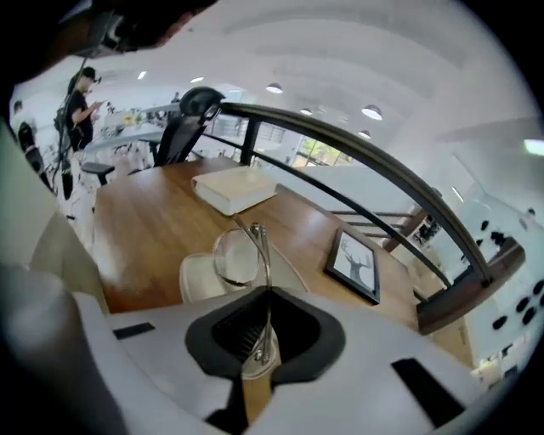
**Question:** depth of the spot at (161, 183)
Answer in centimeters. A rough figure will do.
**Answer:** 31

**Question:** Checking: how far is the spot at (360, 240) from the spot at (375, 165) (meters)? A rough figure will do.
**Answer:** 0.27

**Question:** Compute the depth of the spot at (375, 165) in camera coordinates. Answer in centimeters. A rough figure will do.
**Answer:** 35

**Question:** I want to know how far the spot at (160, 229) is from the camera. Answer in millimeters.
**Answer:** 202

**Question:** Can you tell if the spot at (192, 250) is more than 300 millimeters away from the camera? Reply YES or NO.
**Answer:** NO

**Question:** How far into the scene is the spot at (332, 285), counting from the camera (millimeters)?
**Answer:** 225

